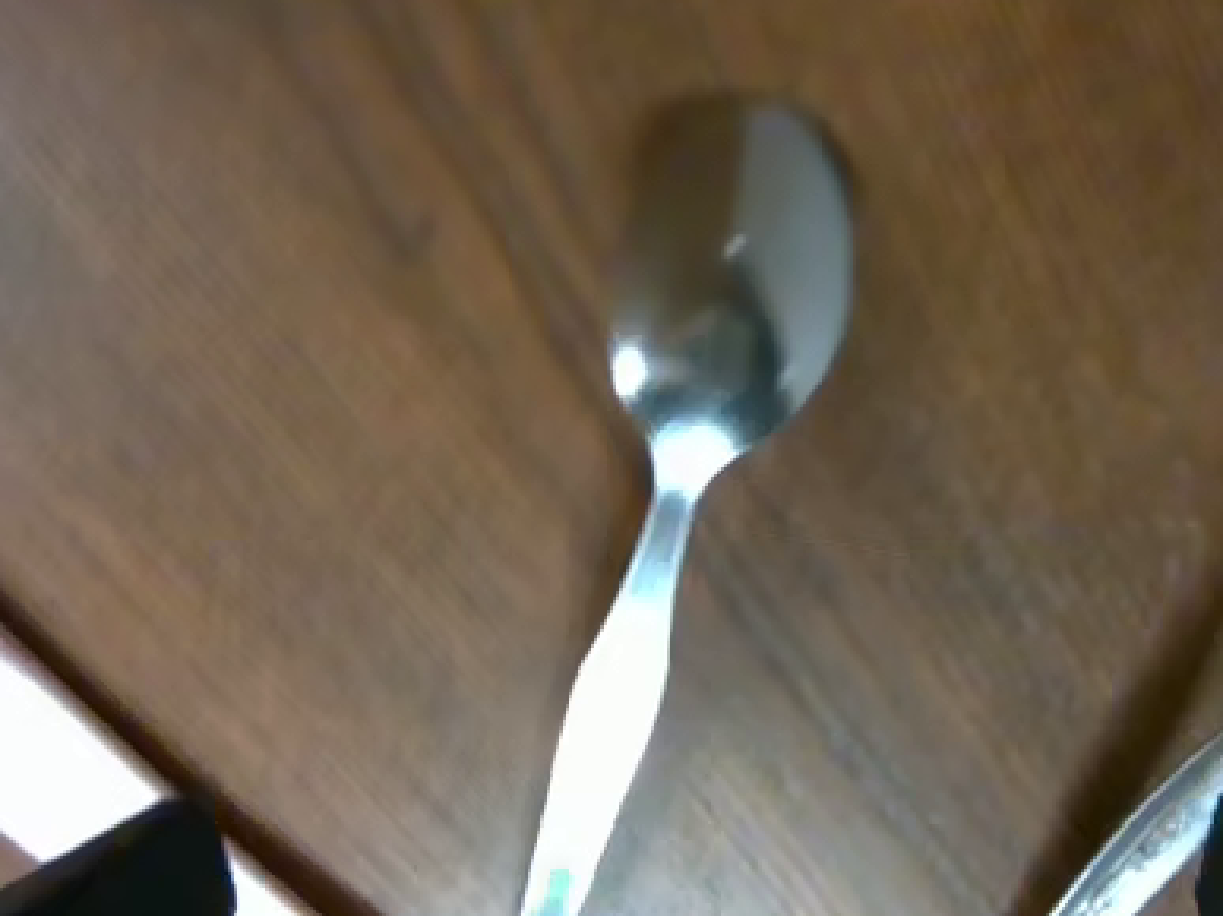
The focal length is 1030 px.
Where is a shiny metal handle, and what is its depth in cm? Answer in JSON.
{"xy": [617, 687], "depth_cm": 14.5}
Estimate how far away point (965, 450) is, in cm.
13.7
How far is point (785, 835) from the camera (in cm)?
15.4
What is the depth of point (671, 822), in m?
0.153
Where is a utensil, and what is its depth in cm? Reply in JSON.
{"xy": [20, 750], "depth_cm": 14.2}
